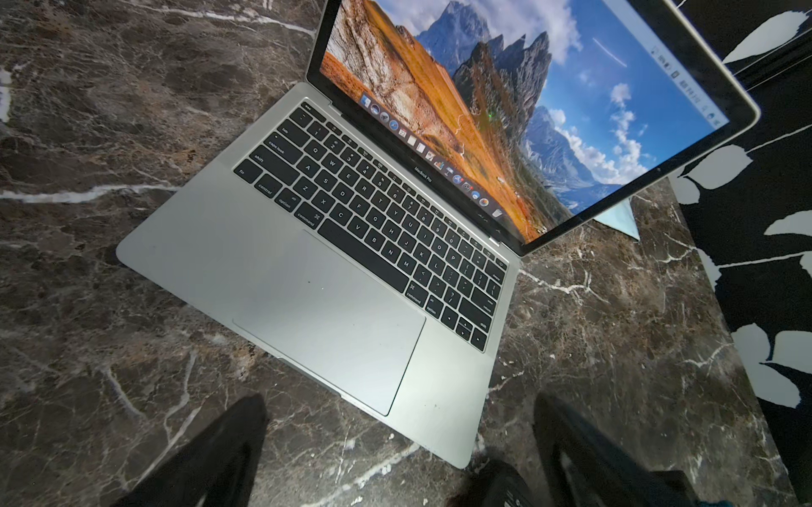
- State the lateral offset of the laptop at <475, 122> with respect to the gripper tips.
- 0.069 metres to the right
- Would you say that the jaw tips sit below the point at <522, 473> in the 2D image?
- no
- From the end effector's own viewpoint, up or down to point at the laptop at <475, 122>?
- up
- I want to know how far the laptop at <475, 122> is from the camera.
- ~0.258 metres
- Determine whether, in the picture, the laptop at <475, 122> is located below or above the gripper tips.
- above
